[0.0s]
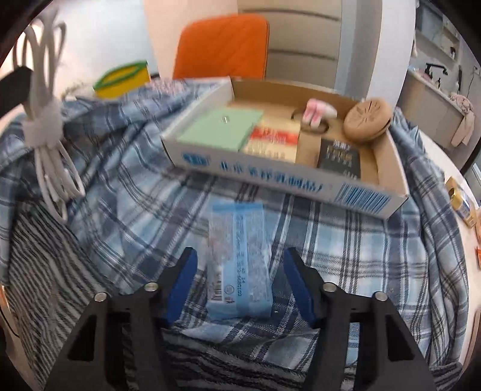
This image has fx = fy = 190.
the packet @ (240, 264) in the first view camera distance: 0.111 m.
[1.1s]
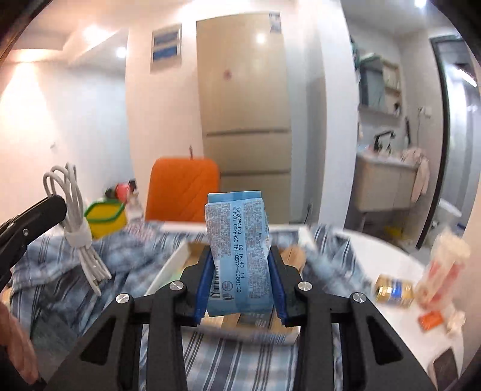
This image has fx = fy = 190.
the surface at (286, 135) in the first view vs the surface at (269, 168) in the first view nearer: The surface at (269, 168) in the first view.
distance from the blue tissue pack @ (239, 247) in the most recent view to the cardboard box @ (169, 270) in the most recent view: 0.270 m.
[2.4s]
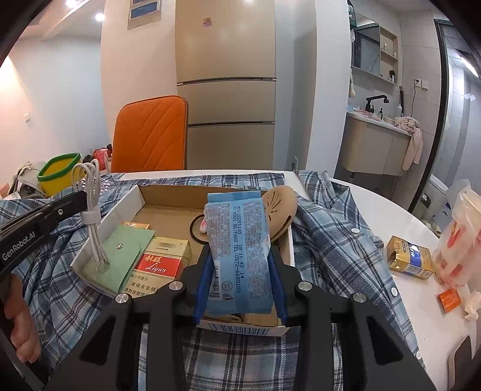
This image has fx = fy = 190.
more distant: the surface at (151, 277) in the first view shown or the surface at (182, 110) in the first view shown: The surface at (182, 110) in the first view shown.
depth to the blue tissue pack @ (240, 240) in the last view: 0.111 m.
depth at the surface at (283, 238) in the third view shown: 0.202 m.
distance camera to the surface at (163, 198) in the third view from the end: 0.175 m.
